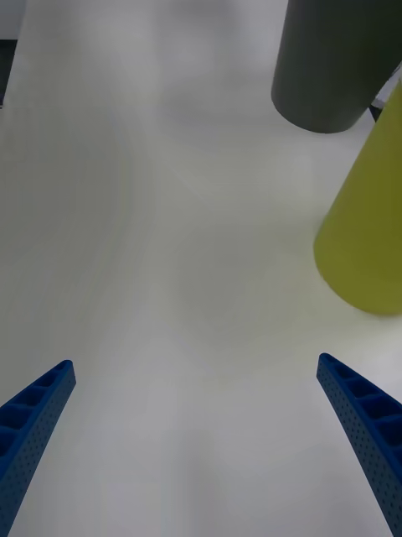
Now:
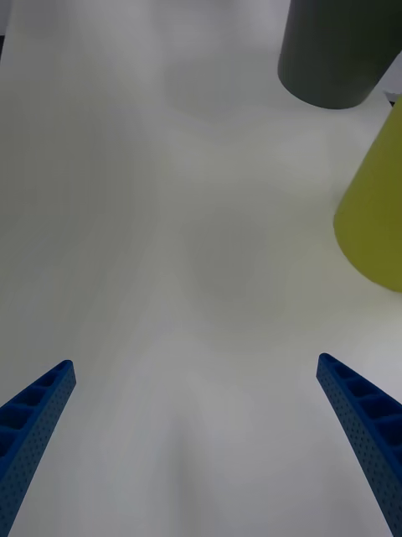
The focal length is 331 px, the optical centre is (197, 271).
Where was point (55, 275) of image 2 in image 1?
[48, 289]
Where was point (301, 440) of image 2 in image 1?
[267, 452]
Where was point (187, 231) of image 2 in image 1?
[173, 250]
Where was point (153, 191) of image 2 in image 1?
[144, 210]
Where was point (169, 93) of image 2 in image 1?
[165, 114]
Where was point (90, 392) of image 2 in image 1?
[74, 400]
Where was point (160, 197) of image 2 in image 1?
[150, 216]
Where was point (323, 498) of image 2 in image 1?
[285, 507]
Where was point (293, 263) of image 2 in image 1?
[272, 283]
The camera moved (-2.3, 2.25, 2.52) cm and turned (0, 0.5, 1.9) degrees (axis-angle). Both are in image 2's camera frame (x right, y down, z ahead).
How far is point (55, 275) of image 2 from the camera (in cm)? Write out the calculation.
Same point in image 1: (48, 289)
Lens distortion: small
Corrected for the turn = (48, 289) rotated by (0, -0.5, -1.9) degrees = (45, 294)
Disparity in y = 294 − 275 = 19 px
Pixels from centre = 294 − 271 = 23 px
Depth = (focal length × move down − pixels from centre × move ahead) ÷ disparity = (331 × 2.25 − 23 × 2.52) ÷ 19 = (744.75 − 57.96) ÷ 19 = 686.79 ÷ 19 = 36.1 cm
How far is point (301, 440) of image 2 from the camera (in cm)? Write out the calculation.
Same point in image 1: (267, 452)
Lens distortion: small
Corrected for the turn = (267, 452) rotated by (0, -0.5, -1.9) degrees = (270, 449)
Disparity in x = 270 − 301 = -31 px
Pixels from centre = 270 − 197 = 73 px
Depth = (focal length × move right − pixels from centre × move ahead) ÷ disparity = (331 × (-2.3) − 73 × 2.52) ÷ (-31) = (-761.3 − 183.96) ÷ (-31) = -945.26 ÷ (-31) = 30.5 cm
